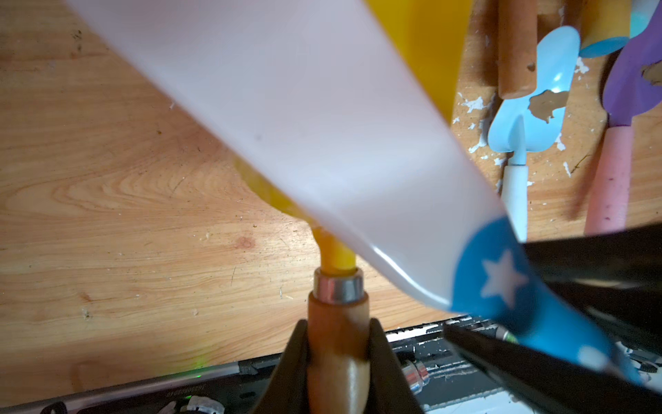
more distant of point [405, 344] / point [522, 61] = point [405, 344]
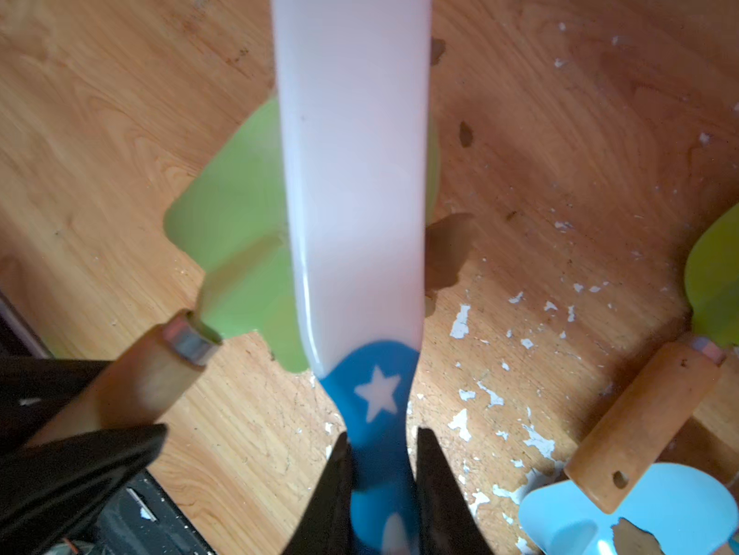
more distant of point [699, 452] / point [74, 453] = point [699, 452]
